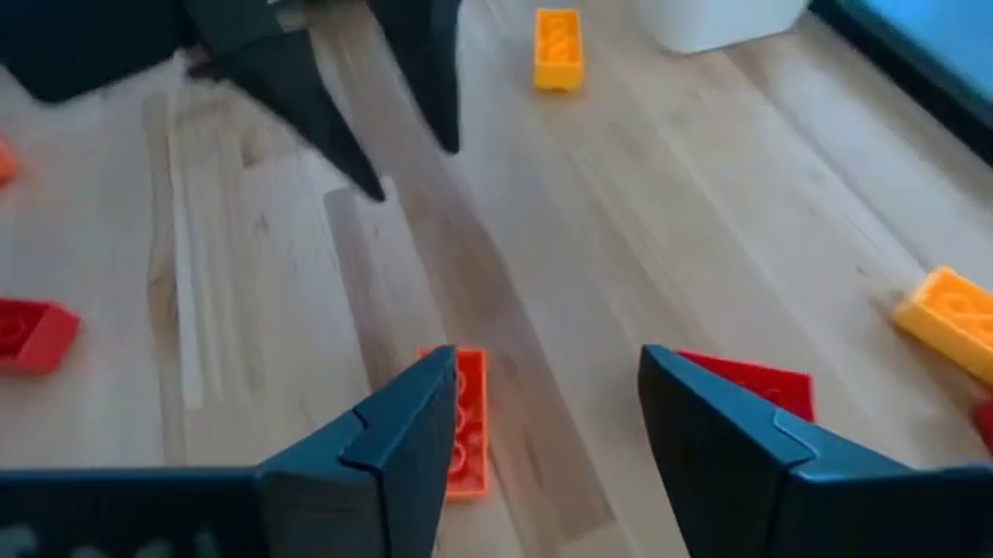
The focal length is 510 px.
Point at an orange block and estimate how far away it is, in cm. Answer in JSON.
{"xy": [467, 470], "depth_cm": 21.4}
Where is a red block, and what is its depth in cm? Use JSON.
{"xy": [39, 326], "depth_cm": 24.3}
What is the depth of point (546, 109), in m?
0.355
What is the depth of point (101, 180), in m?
0.319
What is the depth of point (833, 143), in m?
0.341
